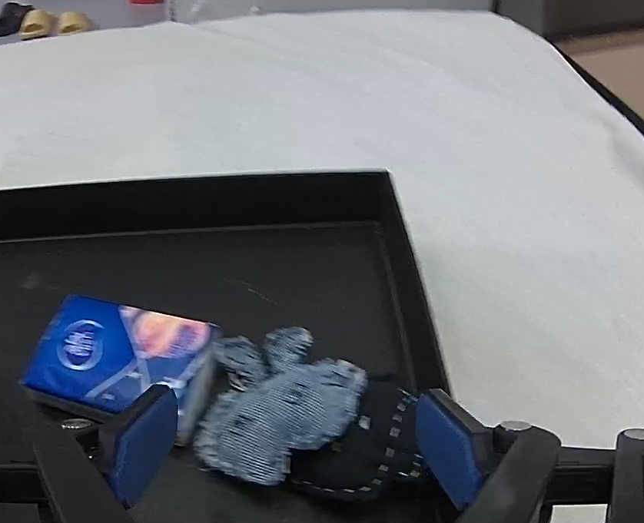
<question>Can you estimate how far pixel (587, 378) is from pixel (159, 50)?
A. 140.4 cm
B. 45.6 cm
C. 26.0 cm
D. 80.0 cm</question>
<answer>B. 45.6 cm</answer>
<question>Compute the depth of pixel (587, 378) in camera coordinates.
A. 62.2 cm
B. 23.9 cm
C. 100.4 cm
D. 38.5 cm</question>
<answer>B. 23.9 cm</answer>
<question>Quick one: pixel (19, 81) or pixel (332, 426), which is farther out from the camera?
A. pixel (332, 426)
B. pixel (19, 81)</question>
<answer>B. pixel (19, 81)</answer>
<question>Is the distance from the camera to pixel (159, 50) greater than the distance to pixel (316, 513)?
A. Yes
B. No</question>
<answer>A. Yes</answer>
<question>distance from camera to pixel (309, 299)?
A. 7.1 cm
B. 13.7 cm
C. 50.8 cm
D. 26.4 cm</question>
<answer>D. 26.4 cm</answer>
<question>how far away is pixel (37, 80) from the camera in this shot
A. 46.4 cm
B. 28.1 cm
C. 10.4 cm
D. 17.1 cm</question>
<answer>A. 46.4 cm</answer>
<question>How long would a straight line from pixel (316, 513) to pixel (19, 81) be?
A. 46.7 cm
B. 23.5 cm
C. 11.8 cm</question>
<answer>A. 46.7 cm</answer>
